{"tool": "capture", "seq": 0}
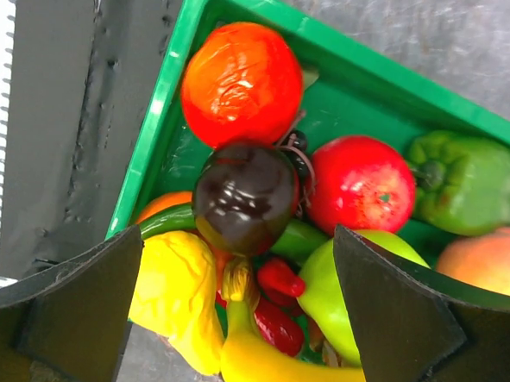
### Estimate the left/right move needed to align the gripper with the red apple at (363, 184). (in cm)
right by 8.0cm

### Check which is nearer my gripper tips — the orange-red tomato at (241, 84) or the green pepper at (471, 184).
the orange-red tomato

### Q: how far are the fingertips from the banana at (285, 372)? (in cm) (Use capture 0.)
7.7cm

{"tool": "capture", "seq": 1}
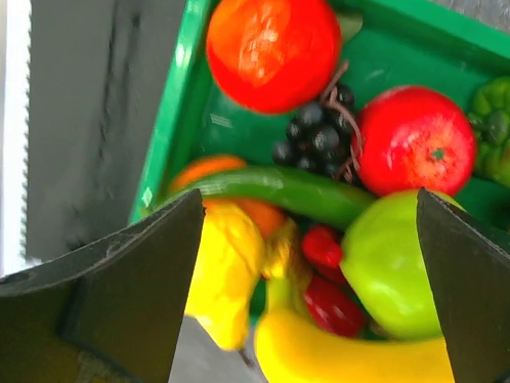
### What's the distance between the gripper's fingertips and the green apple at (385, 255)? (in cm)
5.8cm

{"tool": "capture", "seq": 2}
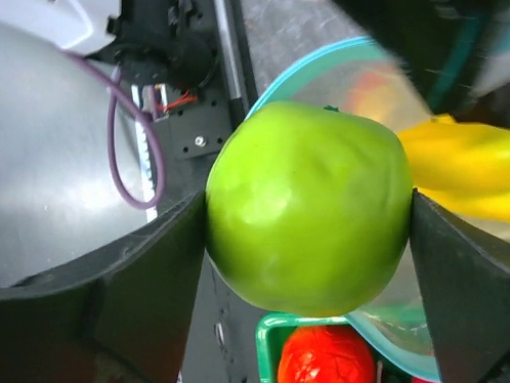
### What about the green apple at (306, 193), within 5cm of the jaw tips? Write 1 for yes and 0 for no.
1

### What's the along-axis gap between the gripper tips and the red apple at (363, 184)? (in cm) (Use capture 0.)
6.2cm

